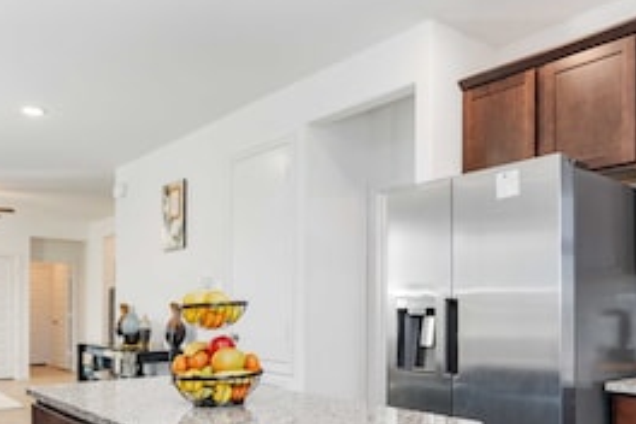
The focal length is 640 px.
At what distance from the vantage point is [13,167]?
6967 mm

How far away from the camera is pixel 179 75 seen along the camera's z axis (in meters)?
4.35

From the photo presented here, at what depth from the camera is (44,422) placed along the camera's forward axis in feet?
6.92

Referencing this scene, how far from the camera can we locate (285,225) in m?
4.37

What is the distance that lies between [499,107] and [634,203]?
0.83 m

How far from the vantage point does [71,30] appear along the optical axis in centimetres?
371

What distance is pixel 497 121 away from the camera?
10.6 ft

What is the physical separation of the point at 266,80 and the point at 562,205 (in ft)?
8.24

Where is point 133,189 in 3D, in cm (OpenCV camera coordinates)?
(-182, -17, 670)

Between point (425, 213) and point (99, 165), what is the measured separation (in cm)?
476

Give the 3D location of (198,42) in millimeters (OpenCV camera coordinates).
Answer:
(-646, -899, 3838)

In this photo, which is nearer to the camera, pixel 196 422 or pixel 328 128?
pixel 196 422

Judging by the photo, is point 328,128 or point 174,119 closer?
point 328,128

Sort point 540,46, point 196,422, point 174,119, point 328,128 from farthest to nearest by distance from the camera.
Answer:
point 174,119 → point 328,128 → point 540,46 → point 196,422

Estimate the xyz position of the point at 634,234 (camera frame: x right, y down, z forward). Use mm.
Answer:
(1357, 108, 2702)

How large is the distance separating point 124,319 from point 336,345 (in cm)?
246

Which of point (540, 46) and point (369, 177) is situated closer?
point (540, 46)

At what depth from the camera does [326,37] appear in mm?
3727

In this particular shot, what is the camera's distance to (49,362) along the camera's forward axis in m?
11.8

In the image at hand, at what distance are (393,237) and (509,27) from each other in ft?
4.36

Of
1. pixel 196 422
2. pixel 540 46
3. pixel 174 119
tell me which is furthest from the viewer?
pixel 174 119

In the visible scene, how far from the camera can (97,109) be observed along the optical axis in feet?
16.5

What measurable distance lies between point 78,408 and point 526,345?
161 cm
